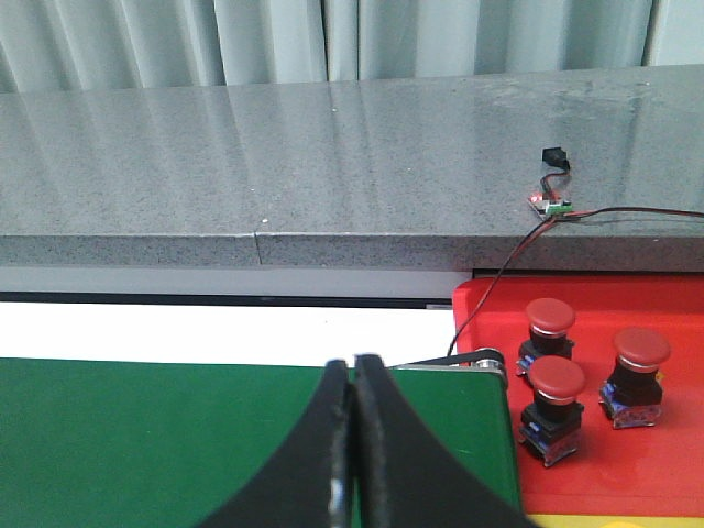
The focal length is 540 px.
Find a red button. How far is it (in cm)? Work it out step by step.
Pixel: (551, 316)
Endpoints: (527, 315), (574, 315)
Apparent span = 574 - 527 = 47 px
Physical span: about 3.5 cm
Depth = focal length * physical span / apparent span = 540 * 3.5 / 47 = 40.2 cm
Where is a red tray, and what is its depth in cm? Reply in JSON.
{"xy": [644, 470], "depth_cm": 39.1}
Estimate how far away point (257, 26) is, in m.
1.075
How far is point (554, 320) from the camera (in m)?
0.425
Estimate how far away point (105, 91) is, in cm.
111.2
